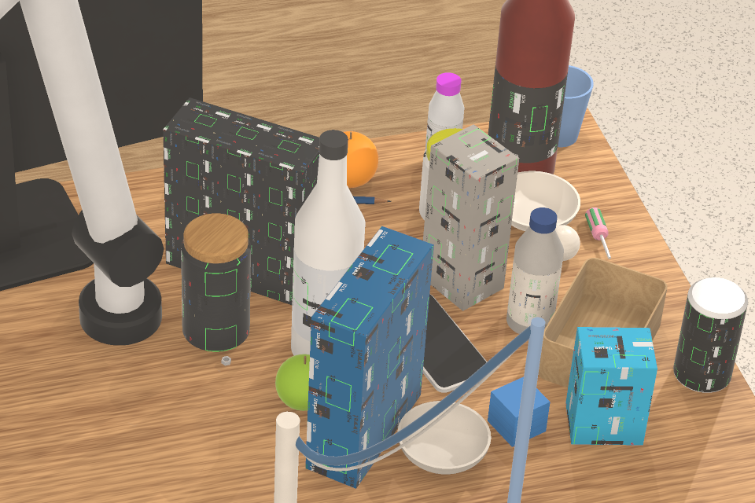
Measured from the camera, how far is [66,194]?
8.529 ft

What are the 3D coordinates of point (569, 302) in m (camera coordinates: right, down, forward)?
(0.219, 0.058, 2.458)

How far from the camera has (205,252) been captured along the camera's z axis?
2323 millimetres

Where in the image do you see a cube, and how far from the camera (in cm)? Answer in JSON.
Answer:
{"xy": [510, 409], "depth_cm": 231.2}

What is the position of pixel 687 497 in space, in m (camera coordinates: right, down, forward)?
(0.331, 0.262, 2.291)

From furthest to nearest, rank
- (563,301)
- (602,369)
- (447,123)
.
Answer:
(447,123)
(563,301)
(602,369)

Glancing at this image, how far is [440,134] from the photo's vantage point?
2567 millimetres

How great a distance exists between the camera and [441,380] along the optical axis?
94.21 inches

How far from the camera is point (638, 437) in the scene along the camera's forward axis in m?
2.335

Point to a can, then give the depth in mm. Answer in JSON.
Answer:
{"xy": [710, 335], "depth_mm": 2348}

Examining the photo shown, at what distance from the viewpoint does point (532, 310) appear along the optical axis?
2.438 m

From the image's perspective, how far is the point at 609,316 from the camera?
8.181 feet

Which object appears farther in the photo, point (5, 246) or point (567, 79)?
point (567, 79)

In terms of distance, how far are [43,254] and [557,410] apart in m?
0.630

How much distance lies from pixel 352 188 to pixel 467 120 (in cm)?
46.0

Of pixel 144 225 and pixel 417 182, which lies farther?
pixel 417 182

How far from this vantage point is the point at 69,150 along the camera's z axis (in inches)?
88.14

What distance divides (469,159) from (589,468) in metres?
0.365

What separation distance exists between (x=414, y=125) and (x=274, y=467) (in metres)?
0.870
